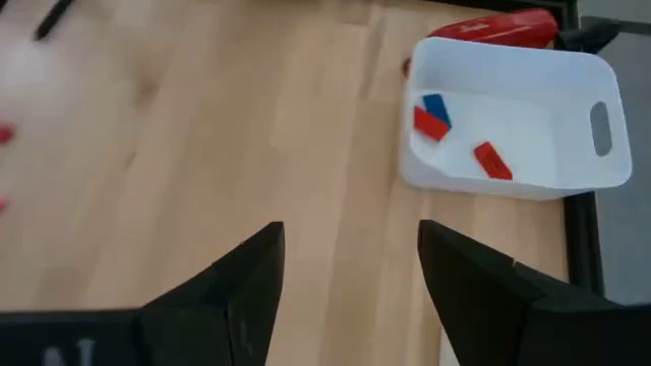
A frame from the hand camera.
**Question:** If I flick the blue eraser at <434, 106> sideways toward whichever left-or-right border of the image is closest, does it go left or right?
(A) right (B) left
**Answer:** (A) right

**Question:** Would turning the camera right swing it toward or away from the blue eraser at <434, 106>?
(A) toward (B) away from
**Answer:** (A) toward

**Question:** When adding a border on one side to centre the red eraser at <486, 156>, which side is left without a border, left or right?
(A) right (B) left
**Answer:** (B) left

